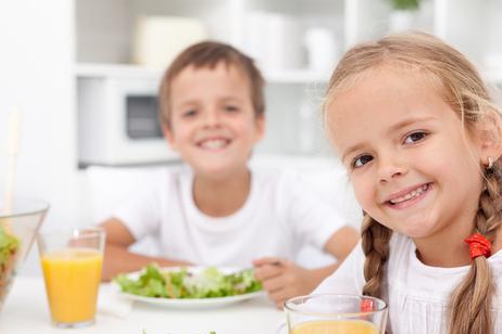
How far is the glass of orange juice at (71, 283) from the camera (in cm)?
142.3
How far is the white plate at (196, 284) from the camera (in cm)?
152.8
